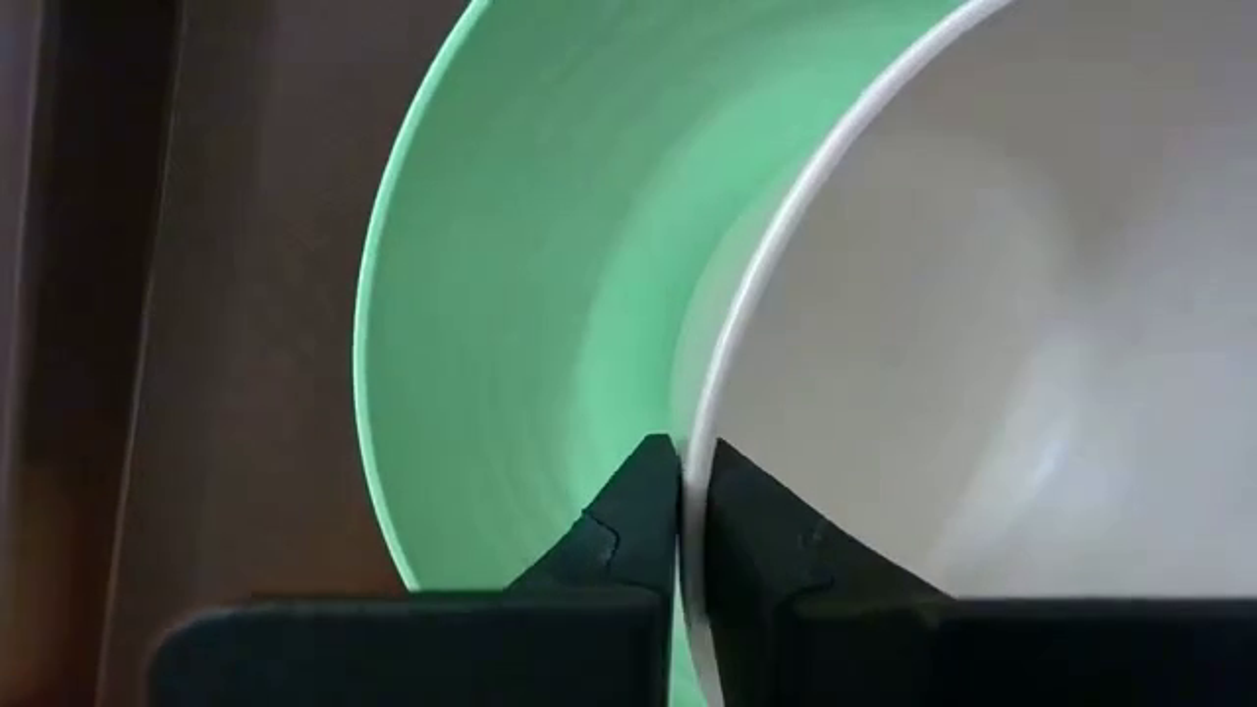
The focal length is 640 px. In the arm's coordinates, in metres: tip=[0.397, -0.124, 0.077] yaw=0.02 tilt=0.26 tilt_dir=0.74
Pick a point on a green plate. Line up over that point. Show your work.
Green plate: at (613, 116)
Going straight down, the gripper lands at: (620, 385)
Gap right in the image ≈ -0.004 m
Gap up in the image ≈ 0.068 m
Image right, in the arm's axes = (cos(yaw), sin(yaw)) = (cos(0.02), sin(0.02)) = (1.000, 0.020)
Image up, in the arm's axes = (-sin(yaw), cos(yaw)) = (-0.020, 1.000)
Move = gap right · image right + gap up · image up = -0.004 · (1.000, 0.020) + 0.068 · (-0.020, 1.000) = (-0.005, 0.068) m
Goal = tip + move = (0.397, -0.124) + (-0.005, 0.068) = (0.392, -0.056) m
Distance to move = √((-0.005)² + 0.068²) = 0.068 m
Lined up before the move (within 0.02 m)? 0.068 ≥ 0.02, so no
